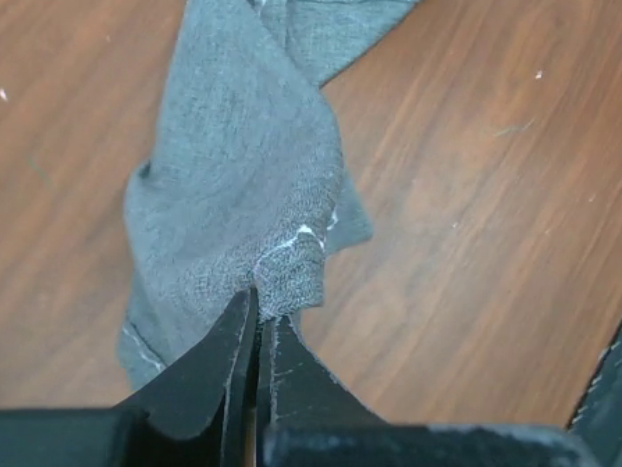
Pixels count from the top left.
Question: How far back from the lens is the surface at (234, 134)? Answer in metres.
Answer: 0.40m.

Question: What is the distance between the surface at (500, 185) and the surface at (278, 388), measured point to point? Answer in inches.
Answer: 16in.

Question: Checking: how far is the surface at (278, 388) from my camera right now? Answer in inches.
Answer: 3in.

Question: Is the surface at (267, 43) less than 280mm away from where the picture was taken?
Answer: No.

